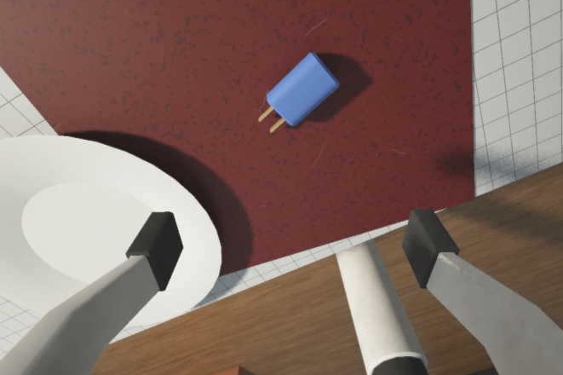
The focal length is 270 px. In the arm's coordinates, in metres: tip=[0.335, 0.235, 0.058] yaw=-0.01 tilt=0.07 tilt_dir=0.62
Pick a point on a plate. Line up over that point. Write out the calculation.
Plate: pixel (85, 222)
Spot straight below the gripper: (283, 132)
Gap right in the image ≈ -0.190 m
Gap up in the image ≈ -0.084 m
Image right, in the arm's axes = (cos(yaw), sin(yaw)) = (cos(-0.01), sin(-0.01)) = (1.000, -0.010)
Image up, in the arm's axes = (-sin(yaw), cos(yaw)) = (0.010, 1.000)
Move = gap right × image right + gap up × image up = -0.190 × (1.000, -0.010) + (-0.084) × (0.010, 1.000) = (-0.191, -0.082) m
New position = tip + move = (0.335, 0.235) + (-0.191, -0.082) = (0.144, 0.153) m
Distance to move = √((-0.191)² + (-0.082)²) = 0.208 m
Lined up before the move (within 0.02 m)? 0.208 ≥ 0.02, so no
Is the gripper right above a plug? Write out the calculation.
Plug: pixel (301, 91)
Spot straight below the gripper: (283, 132)
Gap right in the image ≈ 0.013 m
Gap up in the image ≈ 0.040 m
Image right, in the arm's axes = (cos(yaw), sin(yaw)) = (cos(-0.01), sin(-0.01)) = (1.000, -0.010)
Image up, in the arm's axes = (-sin(yaw), cos(yaw)) = (0.010, 1.000)
Move = gap right × image right + gap up × image up = 0.013 × (1.000, -0.010) + 0.040 × (0.010, 1.000) = (0.013, 0.040) m
New position = tip + move = (0.335, 0.235) + (0.013, 0.040) = (0.348, 0.275) m
Distance to move = √(0.013² + 0.040²) = 0.042 m
Lined up (within 0.02 m)? 0.042 ≥ 0.02, so no
